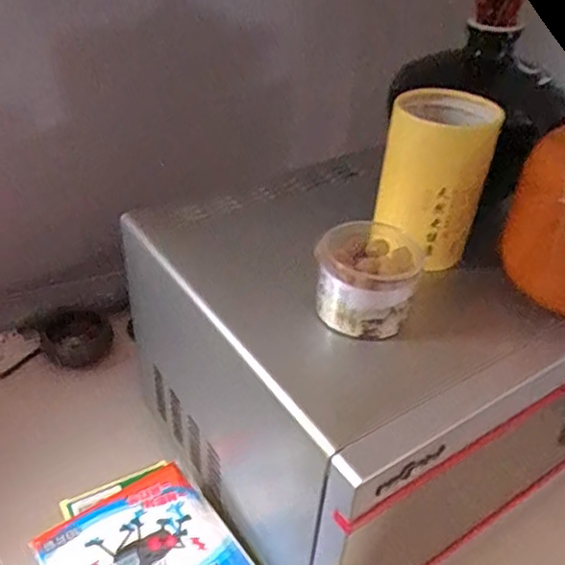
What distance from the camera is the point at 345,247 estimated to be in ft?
1.525

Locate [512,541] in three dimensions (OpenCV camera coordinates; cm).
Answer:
(25.2, 28.4, 65.8)

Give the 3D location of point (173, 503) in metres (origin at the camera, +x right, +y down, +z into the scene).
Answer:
(-0.103, 0.210, 0.569)

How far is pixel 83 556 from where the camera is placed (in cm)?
52.3

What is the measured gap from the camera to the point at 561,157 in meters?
0.449

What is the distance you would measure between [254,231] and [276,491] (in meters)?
0.264

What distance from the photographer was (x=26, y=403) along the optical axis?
31.86 inches

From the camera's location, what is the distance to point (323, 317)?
460 mm

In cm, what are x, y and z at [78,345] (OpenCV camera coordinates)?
(-28.1, 8.7, 82.5)

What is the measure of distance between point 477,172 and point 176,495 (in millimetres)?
401

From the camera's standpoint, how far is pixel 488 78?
57.8 cm

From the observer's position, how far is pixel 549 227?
45.7 cm

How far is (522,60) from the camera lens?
56.5 centimetres

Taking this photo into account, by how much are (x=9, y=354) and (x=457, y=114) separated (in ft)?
2.126

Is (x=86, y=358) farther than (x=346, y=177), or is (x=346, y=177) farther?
(x=86, y=358)

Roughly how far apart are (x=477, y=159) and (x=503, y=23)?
16.3 cm

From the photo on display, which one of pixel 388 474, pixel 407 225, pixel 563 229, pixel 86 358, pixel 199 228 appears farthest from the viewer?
pixel 86 358

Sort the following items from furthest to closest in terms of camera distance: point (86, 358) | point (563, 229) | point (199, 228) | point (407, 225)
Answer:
point (86, 358)
point (199, 228)
point (407, 225)
point (563, 229)

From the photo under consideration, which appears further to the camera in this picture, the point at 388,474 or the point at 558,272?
the point at 558,272

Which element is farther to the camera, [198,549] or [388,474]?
[198,549]

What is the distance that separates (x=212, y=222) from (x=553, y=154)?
0.323 meters

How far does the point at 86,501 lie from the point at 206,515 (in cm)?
11.6

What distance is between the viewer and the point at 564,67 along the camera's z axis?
1.901ft
